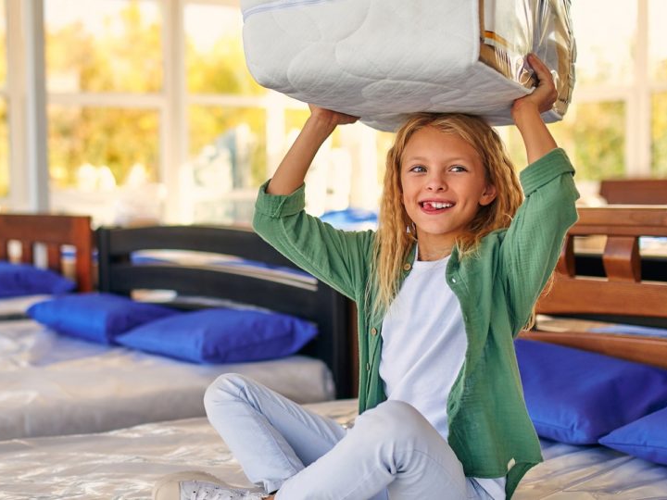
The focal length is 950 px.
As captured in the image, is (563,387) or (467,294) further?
(563,387)

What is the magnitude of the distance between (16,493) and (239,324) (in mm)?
1069

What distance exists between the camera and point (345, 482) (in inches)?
50.0

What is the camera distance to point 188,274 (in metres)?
3.18

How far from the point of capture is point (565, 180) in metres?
1.34

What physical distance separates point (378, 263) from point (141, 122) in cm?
629

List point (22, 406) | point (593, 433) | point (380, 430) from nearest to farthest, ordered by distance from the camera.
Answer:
point (380, 430) → point (593, 433) → point (22, 406)

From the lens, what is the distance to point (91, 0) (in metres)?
7.28

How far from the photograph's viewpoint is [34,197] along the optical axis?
5033 millimetres

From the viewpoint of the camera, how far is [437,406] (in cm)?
145

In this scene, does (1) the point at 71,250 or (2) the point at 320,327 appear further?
(1) the point at 71,250

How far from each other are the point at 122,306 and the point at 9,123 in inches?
180

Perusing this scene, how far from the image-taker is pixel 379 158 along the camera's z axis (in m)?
8.34

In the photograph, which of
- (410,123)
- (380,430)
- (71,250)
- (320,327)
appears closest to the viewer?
(380,430)

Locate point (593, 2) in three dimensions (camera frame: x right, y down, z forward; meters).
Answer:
(1.92, -1.83, 7.06)

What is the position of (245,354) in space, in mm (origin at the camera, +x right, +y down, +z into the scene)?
(-239, 282, 2572)

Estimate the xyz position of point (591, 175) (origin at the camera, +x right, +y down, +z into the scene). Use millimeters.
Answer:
(1957, -566, 7232)

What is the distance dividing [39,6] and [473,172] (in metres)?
4.00

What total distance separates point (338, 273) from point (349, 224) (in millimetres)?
3952

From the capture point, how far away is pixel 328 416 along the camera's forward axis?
2096 millimetres

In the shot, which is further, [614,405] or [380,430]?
[614,405]

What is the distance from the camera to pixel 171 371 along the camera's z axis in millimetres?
2491

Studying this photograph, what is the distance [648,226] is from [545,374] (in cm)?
42
